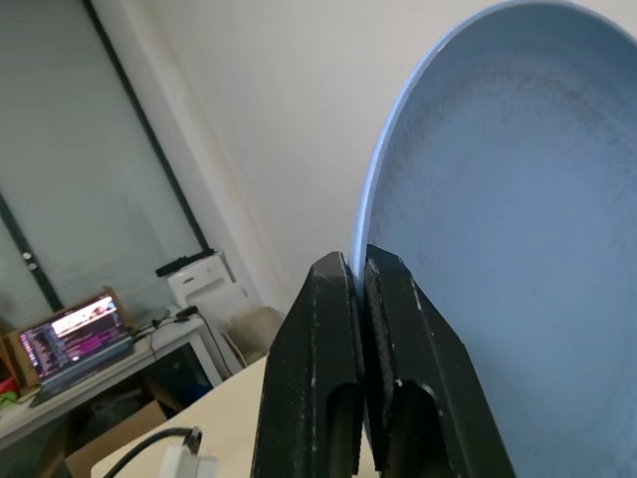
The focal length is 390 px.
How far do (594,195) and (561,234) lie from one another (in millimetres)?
28

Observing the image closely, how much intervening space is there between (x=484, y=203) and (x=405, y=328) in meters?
0.084

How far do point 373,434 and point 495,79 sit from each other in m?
0.121

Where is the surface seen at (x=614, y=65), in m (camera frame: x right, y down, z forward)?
(0.118, -0.068, 0.152)

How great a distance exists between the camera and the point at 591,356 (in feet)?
0.472

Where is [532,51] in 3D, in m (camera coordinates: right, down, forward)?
(0.078, -0.067, 0.139)

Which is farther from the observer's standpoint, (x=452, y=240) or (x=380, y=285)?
(x=452, y=240)

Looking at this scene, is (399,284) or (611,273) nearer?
(399,284)

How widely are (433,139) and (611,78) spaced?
9.5 cm

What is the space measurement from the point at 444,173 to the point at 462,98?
0.084 feet

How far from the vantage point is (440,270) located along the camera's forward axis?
12.1 cm

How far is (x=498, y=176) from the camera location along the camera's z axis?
0.452ft

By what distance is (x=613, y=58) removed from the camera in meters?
0.150

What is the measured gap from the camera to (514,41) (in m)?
0.131

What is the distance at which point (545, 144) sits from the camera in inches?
5.89

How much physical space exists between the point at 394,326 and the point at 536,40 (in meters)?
0.128

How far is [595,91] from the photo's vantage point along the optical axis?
0.156 meters

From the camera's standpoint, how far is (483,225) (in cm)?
13.2

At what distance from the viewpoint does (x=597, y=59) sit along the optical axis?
0.150m

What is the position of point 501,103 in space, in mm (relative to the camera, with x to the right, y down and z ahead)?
(66, -48, 137)

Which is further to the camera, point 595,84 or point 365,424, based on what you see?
point 595,84
